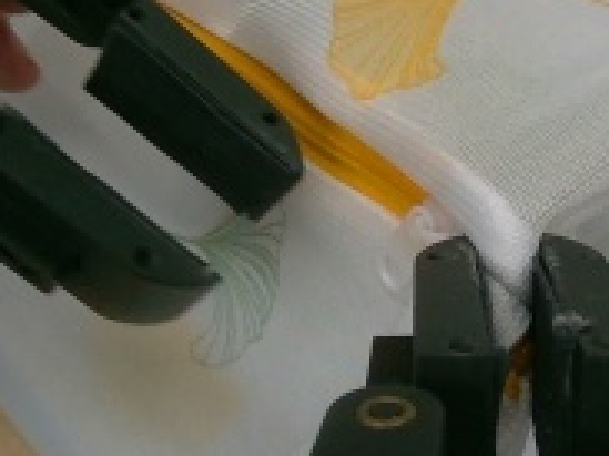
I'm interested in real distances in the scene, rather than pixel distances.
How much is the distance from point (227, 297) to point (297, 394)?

3.2 centimetres

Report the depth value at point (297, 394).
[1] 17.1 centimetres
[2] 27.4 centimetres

1

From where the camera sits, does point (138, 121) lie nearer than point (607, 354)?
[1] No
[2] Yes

1

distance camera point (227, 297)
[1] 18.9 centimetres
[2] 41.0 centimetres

1

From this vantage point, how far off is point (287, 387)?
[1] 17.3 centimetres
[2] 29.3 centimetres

1

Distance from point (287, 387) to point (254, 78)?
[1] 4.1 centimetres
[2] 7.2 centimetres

2

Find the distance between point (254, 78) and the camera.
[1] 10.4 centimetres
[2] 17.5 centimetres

2

